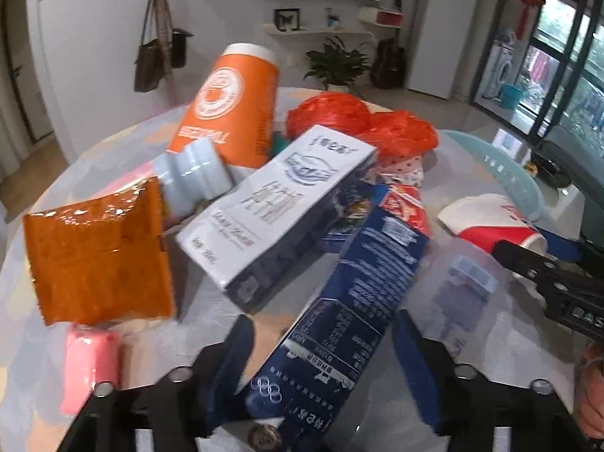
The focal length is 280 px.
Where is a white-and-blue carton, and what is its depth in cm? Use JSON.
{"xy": [274, 202], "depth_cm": 15.3}
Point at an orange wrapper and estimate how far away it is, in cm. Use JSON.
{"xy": [95, 261], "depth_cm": 11.3}
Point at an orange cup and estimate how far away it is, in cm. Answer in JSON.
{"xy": [229, 106], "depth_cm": 17.0}
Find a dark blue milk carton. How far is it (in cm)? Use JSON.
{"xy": [347, 312], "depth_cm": 12.3}
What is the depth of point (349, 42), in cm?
179.6
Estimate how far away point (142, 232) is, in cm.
12.4
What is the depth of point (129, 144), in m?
0.245
